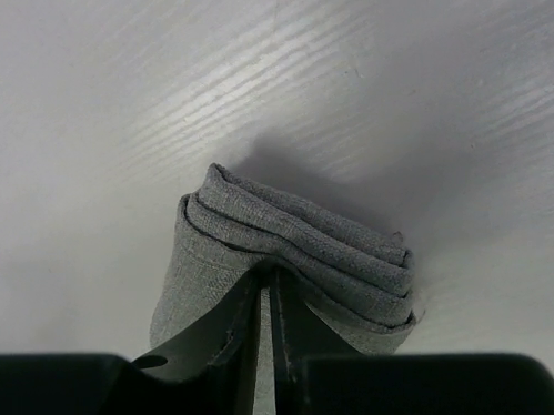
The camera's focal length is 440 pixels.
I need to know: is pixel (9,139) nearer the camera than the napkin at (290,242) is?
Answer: No.
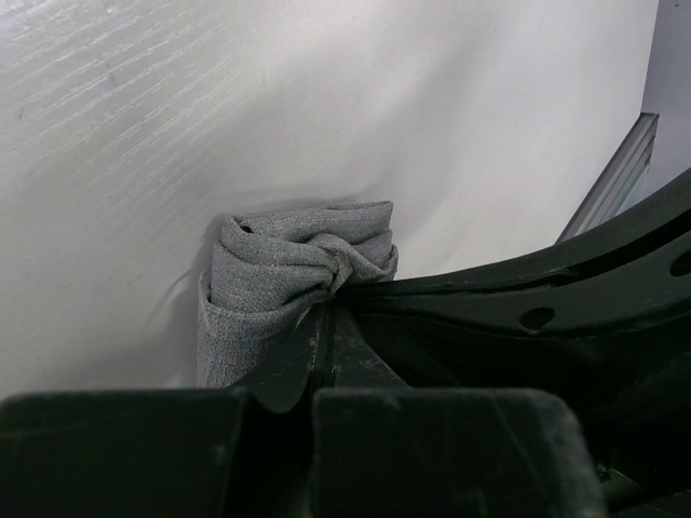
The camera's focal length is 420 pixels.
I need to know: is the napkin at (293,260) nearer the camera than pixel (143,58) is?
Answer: No.
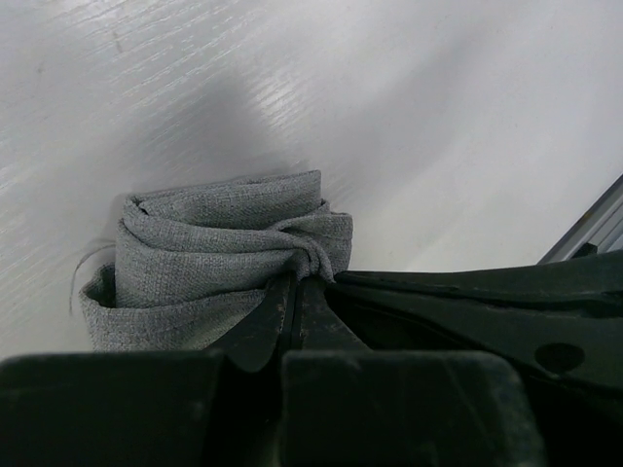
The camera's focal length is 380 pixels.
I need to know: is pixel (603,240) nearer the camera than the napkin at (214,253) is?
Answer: No.
